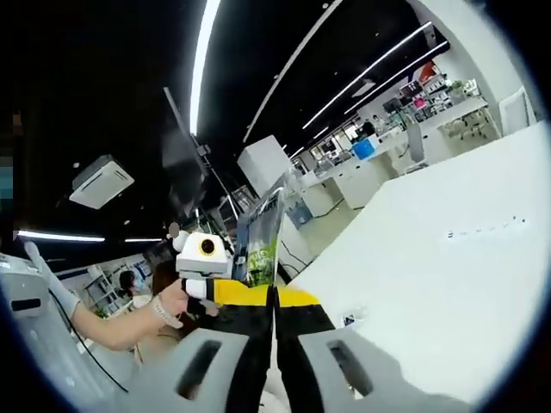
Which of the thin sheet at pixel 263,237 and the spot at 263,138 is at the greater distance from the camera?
the spot at 263,138

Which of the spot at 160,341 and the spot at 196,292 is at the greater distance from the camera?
the spot at 160,341

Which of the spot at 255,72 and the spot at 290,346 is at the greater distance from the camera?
the spot at 255,72

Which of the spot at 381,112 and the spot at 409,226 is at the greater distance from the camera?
the spot at 381,112

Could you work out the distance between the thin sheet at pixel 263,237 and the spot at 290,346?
~11.7 cm

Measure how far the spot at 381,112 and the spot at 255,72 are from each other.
~401.4 cm

